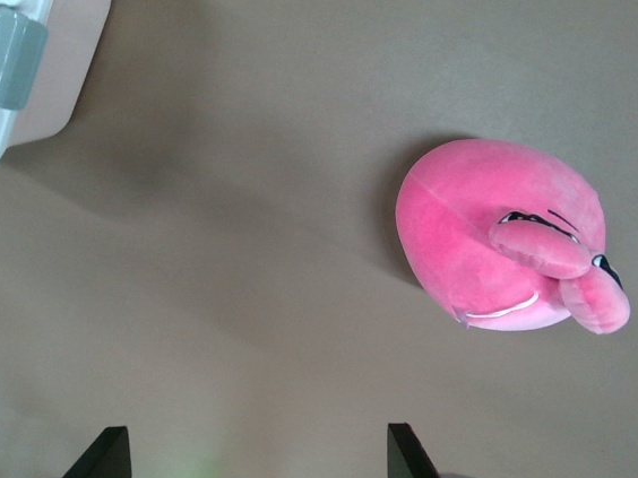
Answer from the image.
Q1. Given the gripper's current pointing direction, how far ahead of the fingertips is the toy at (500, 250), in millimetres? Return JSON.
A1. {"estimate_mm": 143}

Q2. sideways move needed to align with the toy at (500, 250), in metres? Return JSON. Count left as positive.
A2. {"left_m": -0.159}

